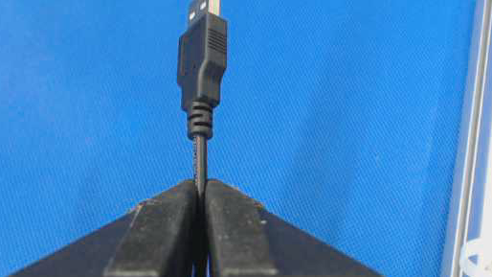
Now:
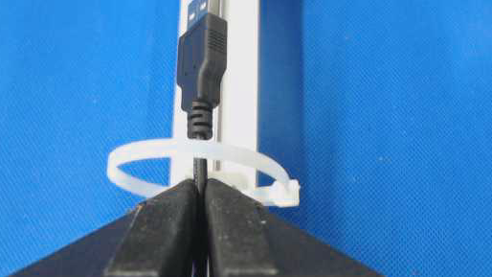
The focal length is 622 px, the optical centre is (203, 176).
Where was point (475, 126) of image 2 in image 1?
out of view
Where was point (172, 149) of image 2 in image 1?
moved
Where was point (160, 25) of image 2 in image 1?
[457, 66]
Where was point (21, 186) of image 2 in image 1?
[310, 200]
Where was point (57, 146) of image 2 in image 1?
[348, 167]
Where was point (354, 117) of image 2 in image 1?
out of view
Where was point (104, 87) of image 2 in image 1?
[398, 118]
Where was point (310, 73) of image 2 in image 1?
out of view
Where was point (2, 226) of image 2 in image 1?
hidden
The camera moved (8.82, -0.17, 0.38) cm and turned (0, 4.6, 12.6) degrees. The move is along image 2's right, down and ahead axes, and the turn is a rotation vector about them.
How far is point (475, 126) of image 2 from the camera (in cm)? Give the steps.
In image 1: out of view, so can't triangulate
Depth ≈ 23.7 cm
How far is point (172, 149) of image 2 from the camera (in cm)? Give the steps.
In image 1: it moved, so can't triangulate
Depth ≈ 16.2 cm
